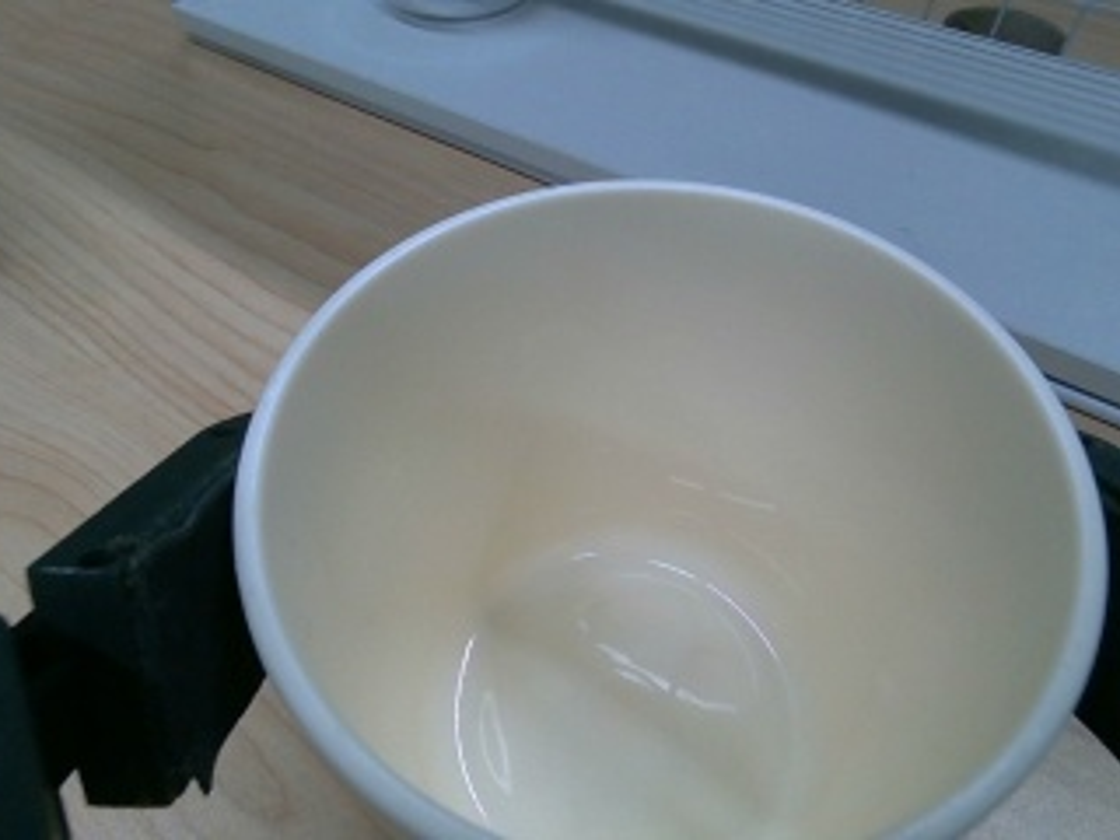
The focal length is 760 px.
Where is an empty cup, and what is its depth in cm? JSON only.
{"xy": [673, 435], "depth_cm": 11.8}
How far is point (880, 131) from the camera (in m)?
0.24
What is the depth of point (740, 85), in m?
0.26
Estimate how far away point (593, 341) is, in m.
0.10
